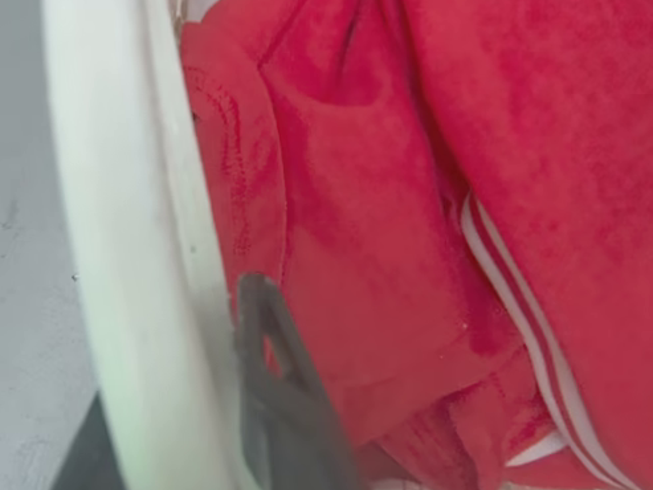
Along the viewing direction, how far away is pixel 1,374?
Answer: Roughly 40cm.
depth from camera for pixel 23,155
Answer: Roughly 41cm.
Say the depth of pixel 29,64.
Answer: Roughly 41cm.
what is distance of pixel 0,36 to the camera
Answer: Roughly 41cm.
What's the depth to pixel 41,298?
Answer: Roughly 40cm.
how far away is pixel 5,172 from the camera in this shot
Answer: Roughly 40cm.
